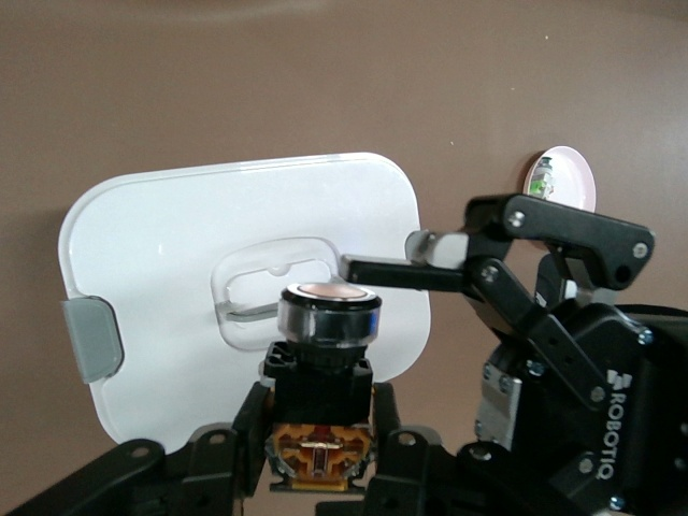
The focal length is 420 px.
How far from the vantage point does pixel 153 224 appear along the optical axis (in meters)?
0.329

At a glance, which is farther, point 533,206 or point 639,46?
point 639,46

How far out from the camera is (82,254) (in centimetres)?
30.9

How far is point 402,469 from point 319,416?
1.61 inches

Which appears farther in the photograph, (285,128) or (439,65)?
(439,65)

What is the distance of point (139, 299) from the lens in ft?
1.076

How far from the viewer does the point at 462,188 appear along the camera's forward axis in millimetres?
667

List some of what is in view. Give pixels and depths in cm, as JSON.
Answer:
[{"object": "small black orange-buttoned switch", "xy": [323, 371], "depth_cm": 13.7}]

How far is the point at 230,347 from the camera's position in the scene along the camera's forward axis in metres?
0.363

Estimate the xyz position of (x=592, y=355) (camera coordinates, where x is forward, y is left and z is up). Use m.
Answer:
(0.134, -0.079, -0.030)

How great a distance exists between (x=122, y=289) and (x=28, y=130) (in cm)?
22.8

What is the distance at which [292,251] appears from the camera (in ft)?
1.270

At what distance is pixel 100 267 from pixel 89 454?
0.265m

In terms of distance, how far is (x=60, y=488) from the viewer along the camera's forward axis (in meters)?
0.095

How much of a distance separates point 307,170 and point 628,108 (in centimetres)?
80.8

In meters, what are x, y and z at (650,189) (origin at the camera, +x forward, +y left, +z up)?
(0.908, -0.668, 0.160)

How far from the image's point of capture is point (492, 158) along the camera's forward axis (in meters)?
0.693

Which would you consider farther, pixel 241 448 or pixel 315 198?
pixel 315 198
